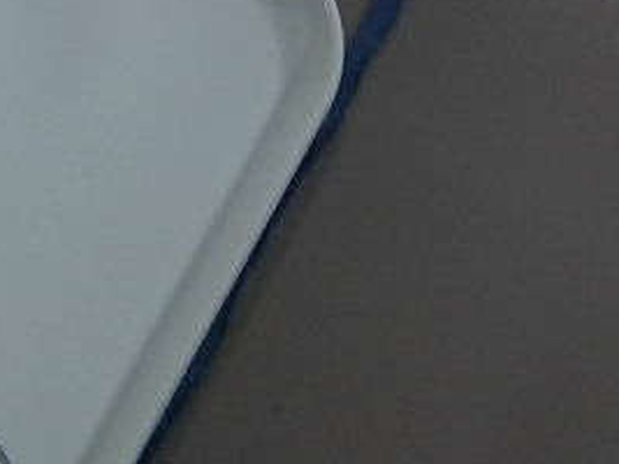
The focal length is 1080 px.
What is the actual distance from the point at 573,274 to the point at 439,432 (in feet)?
0.204

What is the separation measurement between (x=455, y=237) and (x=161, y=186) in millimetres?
89

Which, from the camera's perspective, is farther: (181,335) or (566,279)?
(566,279)

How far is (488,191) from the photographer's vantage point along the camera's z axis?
32.3 centimetres

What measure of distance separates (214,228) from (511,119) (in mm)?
96

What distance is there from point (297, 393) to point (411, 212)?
6.1cm

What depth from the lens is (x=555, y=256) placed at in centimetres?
33.0

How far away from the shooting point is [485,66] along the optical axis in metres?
0.321

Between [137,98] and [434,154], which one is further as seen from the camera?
[434,154]

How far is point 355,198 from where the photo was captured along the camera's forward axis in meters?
0.311

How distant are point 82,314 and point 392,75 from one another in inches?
4.39

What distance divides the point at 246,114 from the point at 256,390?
77mm

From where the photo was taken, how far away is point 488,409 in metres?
0.326

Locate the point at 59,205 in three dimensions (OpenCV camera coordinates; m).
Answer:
(-0.067, -0.007, 0.284)

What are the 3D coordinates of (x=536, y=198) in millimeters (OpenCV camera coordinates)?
(67, -10, 327)

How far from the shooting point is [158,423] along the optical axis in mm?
296

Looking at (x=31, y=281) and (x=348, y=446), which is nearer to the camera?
(x=31, y=281)

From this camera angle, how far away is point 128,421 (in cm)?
29.2

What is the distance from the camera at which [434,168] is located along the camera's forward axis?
31.8 cm

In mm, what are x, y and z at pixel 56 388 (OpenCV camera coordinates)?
(-68, 42, 286)

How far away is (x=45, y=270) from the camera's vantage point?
284 mm
